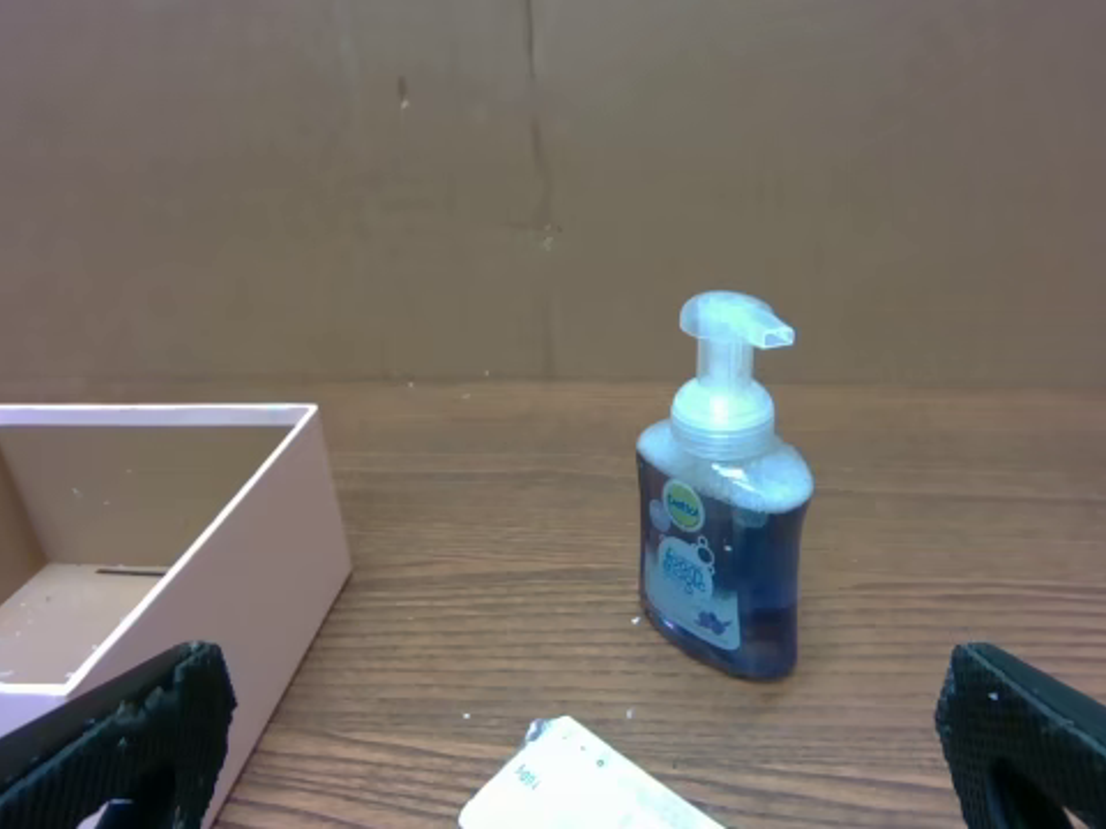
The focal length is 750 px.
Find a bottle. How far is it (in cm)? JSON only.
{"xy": [722, 473], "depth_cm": 30.4}
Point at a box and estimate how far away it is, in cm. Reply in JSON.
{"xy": [77, 537], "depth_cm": 42.6}
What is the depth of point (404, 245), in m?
0.60
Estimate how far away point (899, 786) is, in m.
0.28
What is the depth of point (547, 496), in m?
0.48
